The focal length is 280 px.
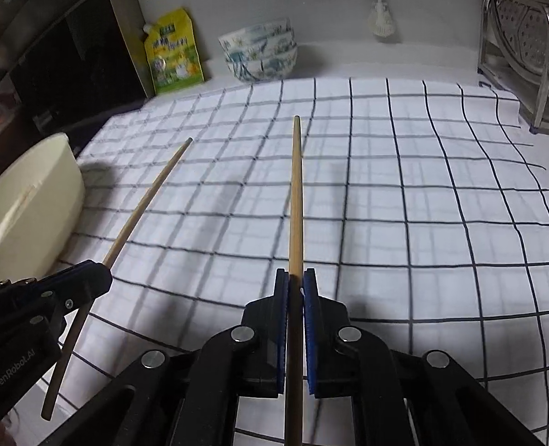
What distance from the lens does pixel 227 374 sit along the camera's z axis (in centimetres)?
6.2

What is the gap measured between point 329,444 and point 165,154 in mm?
343

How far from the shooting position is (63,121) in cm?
62.4

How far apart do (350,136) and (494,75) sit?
303mm

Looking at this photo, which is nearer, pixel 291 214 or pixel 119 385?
pixel 119 385

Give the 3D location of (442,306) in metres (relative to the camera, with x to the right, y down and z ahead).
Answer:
(0.101, 0.052, 0.144)

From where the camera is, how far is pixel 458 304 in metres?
0.141

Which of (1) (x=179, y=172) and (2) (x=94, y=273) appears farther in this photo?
(1) (x=179, y=172)

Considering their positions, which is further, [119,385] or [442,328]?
[442,328]

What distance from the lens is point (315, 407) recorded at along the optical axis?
12.5 cm

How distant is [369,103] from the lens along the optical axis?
30.6 centimetres

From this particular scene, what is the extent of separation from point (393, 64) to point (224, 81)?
1.046ft

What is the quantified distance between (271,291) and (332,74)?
385mm

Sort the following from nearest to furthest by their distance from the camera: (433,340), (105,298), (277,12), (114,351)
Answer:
1. (433,340)
2. (114,351)
3. (105,298)
4. (277,12)

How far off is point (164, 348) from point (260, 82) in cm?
37.2

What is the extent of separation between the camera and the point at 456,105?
263 millimetres

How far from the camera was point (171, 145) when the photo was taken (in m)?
0.346

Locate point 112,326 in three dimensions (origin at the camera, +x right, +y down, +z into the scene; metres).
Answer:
(-0.127, 0.081, 0.182)

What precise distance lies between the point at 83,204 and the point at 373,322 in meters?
0.357

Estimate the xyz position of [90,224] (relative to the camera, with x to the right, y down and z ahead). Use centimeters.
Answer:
(-21.4, 0.3, 27.7)

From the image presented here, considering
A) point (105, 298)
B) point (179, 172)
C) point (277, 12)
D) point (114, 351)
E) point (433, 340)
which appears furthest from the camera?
point (277, 12)

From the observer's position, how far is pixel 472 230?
6.71 inches

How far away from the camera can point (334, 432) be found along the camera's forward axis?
11.4 cm
